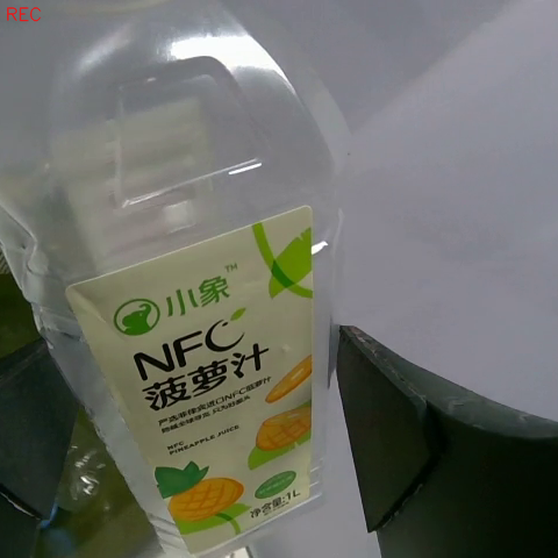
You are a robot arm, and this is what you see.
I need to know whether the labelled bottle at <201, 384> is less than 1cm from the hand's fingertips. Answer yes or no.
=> No.
